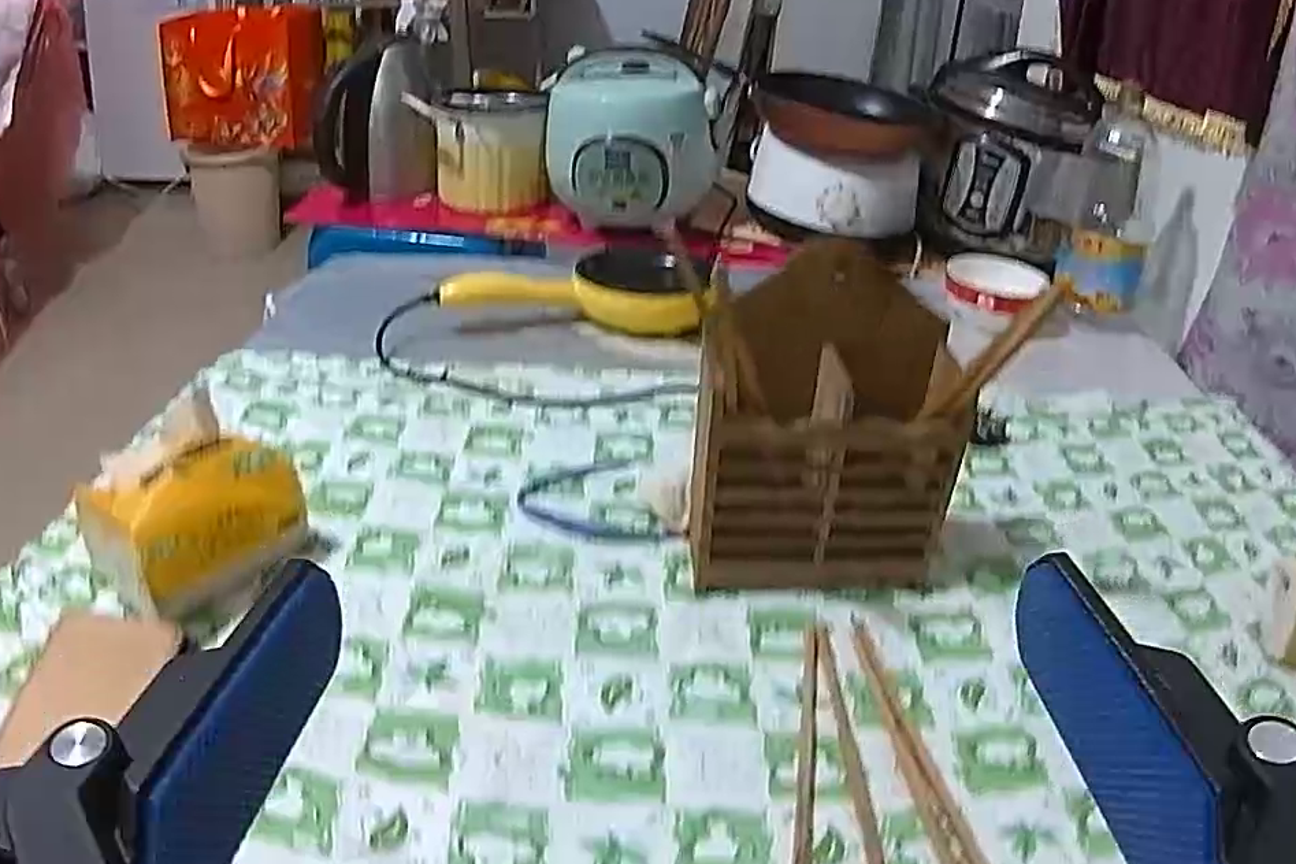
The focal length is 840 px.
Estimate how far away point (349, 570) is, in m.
0.451
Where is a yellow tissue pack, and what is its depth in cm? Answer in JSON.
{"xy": [186, 512], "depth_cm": 38.2}
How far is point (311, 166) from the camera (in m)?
1.976
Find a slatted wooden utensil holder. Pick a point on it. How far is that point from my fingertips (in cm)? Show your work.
Where the fingertips would meet: pixel (680, 549), depth ≈ 13.1 cm
Slatted wooden utensil holder: pixel (825, 494), depth ≈ 45.1 cm
Forward = object depth - fingertip depth = 45.1 - 13.1 = 32.0 cm
Right of the fingertips ≈ 7.9 cm
Down from the fingertips ≈ 5.5 cm
Total distance = √(forward² + right² + down²) = √(32.0² + 7.9² + 5.5²) = 33.4 cm
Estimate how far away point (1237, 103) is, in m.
0.734
